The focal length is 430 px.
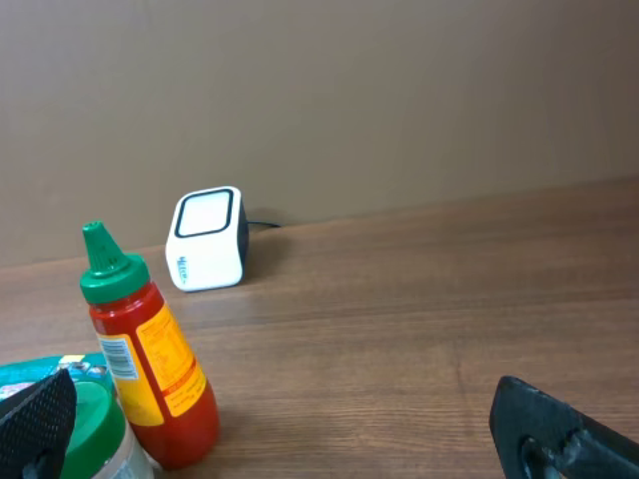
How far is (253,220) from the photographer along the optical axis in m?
0.642

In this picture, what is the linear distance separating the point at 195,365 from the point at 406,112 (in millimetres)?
417

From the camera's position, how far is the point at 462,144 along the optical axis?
579 millimetres

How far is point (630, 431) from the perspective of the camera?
27.6cm

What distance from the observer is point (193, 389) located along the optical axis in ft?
0.919

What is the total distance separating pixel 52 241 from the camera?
672 millimetres

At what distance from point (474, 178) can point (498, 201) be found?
0.043 meters

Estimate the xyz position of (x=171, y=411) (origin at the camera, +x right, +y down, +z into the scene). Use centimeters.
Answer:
(-9.6, 11.1, 27.0)

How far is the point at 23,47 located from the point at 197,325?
441 millimetres

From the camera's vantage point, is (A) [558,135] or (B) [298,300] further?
(A) [558,135]

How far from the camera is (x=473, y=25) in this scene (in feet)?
1.681

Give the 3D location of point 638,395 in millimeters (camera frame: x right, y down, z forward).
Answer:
(206, 102, 297)

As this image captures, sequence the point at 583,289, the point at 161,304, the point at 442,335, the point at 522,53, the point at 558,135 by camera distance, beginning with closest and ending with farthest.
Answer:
the point at 161,304 → the point at 442,335 → the point at 583,289 → the point at 522,53 → the point at 558,135

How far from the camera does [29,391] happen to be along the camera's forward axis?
7.6 centimetres

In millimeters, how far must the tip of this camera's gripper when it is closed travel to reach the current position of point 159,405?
208

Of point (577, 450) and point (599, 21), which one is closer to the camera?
point (577, 450)

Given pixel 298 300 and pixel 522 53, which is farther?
pixel 522 53

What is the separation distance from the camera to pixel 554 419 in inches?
3.05

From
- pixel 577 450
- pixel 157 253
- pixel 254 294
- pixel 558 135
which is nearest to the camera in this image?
pixel 577 450

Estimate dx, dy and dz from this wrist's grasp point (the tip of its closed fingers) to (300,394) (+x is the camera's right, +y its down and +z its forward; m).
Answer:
(-0.008, 0.088, 0.247)

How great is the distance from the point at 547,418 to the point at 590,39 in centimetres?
57.5

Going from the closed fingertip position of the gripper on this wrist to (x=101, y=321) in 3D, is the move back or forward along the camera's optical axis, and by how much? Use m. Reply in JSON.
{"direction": "forward", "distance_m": 0.149}

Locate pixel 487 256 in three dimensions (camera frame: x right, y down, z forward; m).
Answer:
(0.179, 0.018, 0.478)

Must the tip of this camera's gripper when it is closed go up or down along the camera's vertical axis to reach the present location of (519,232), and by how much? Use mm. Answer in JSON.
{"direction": "up", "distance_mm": 43}

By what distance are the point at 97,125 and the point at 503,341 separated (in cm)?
56.5

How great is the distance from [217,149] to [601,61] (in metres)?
0.481

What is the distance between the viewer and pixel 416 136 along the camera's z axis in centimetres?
57.6
